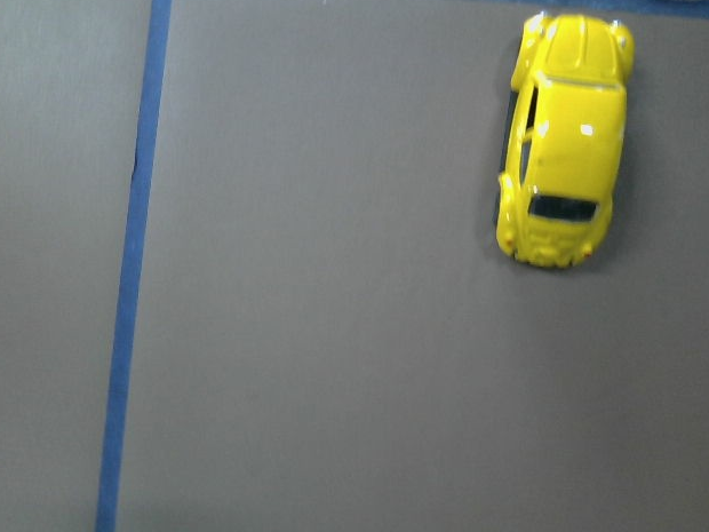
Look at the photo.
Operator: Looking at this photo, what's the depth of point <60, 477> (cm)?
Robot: 25.6 centimetres.
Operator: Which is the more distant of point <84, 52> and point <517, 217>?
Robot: Point <84, 52>.
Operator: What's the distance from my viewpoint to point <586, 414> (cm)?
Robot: 23.9 centimetres.
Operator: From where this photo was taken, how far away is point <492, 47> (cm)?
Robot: 24.9 centimetres.
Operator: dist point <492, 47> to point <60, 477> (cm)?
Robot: 29.1 centimetres.
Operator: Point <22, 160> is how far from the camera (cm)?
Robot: 26.4 centimetres.
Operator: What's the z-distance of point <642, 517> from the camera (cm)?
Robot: 23.6 centimetres.
